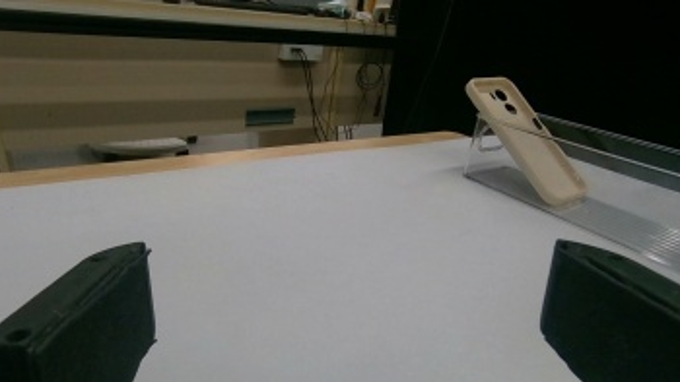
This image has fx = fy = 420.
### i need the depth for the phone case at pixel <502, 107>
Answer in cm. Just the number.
49.2

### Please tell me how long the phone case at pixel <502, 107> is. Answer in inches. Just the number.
6.9

